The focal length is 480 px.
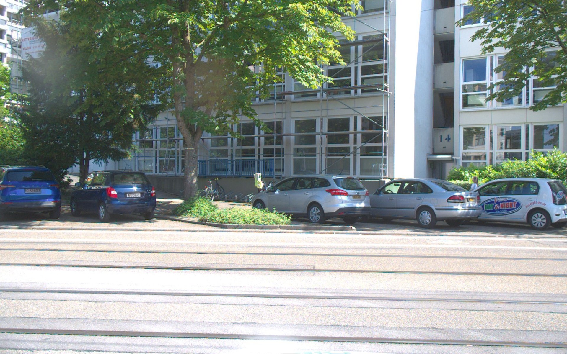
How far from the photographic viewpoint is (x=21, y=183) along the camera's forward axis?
45.8ft

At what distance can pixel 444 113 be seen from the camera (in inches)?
1270

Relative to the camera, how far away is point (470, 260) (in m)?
8.13

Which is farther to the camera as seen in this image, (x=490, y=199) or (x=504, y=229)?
(x=490, y=199)

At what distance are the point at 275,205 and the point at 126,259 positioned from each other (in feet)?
20.0

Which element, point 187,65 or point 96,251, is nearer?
point 96,251

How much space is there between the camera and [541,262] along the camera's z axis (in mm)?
7997

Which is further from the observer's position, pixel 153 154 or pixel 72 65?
pixel 153 154

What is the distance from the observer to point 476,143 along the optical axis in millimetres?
30927

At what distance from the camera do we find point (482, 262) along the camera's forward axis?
7.94 metres

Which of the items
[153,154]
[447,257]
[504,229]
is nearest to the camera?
[447,257]

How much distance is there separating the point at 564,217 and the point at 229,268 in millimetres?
10844

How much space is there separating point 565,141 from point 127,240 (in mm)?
23100

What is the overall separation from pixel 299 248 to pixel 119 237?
14.9 ft

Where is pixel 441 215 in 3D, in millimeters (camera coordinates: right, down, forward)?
(4400, 1121, 13669)

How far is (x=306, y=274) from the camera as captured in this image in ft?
22.3

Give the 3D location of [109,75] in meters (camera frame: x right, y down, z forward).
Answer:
(-6.12, -3.23, 16.30)

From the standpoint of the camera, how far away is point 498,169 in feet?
81.1

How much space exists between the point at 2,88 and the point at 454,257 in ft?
168

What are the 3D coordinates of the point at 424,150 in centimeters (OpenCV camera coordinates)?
(784, -129, 2739)

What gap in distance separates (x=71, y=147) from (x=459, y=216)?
15.4m

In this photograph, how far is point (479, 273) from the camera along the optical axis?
6981 mm

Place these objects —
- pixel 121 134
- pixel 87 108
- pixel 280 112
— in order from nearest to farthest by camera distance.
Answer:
pixel 87 108, pixel 121 134, pixel 280 112
